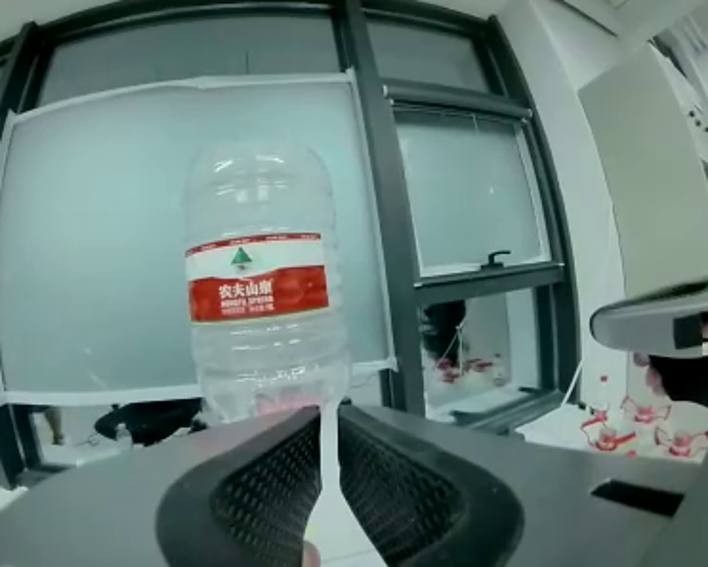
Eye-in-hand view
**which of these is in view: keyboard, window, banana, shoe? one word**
window

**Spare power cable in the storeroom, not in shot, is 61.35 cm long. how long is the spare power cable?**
61.35 cm

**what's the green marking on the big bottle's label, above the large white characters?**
a green triangular mountain/tree-like logo

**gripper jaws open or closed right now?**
closed or nearly closed

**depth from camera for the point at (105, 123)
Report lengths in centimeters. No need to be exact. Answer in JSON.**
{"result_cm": 79}

